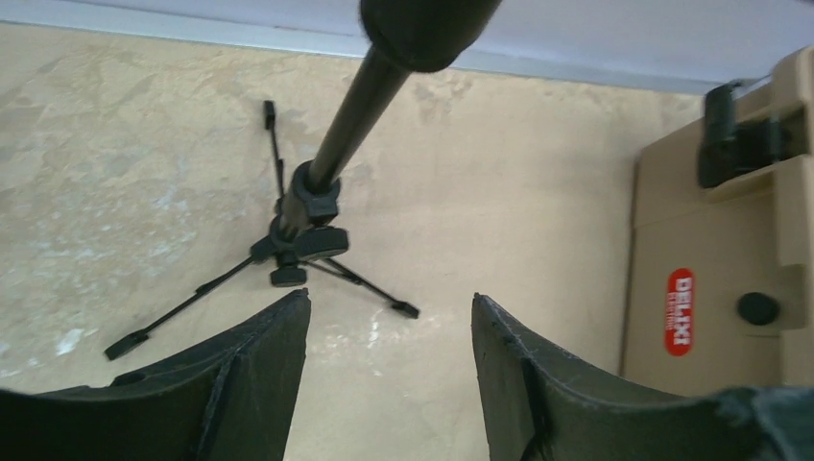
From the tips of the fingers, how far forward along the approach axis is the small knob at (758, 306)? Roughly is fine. 7 centimeters more.
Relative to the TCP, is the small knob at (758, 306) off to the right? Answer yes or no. Yes
